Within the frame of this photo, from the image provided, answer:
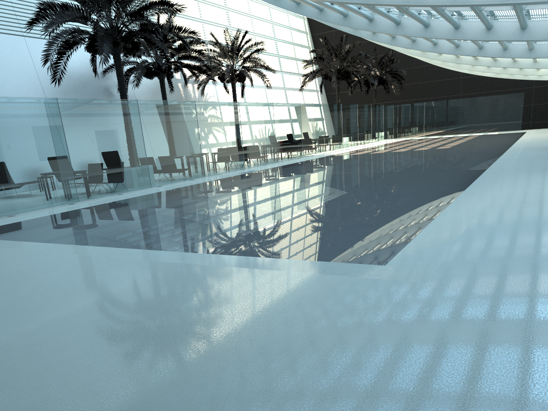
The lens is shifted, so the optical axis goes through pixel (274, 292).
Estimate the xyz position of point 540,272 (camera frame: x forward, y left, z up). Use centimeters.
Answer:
(422, -241, 18)

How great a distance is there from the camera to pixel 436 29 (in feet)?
49.4

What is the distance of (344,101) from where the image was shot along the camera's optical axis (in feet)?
137

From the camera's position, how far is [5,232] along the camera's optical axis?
29.7 feet

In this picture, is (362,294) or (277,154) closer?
(362,294)

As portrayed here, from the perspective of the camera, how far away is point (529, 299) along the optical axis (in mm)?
3633

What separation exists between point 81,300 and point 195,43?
65.0ft

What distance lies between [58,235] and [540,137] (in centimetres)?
2533

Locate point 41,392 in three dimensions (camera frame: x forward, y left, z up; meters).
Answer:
(2.85, 1.42, -0.61)

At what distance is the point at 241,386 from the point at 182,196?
10381mm

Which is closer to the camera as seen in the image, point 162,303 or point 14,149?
point 162,303

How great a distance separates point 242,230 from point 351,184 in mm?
5544

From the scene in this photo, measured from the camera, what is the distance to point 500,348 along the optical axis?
2920 millimetres

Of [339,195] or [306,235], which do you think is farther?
[339,195]

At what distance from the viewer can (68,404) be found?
8.83 feet

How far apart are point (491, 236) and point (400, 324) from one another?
291 cm

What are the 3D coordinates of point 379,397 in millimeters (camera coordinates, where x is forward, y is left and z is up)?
(2504, -564, -567)

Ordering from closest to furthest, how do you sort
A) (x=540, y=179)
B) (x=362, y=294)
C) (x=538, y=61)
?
(x=362, y=294), (x=540, y=179), (x=538, y=61)

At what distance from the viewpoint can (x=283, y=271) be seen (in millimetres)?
4982

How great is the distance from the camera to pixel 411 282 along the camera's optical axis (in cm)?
425

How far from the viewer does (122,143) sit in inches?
548

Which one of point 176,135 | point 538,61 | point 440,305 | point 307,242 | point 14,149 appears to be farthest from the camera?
point 538,61

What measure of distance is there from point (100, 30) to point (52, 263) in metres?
10.3
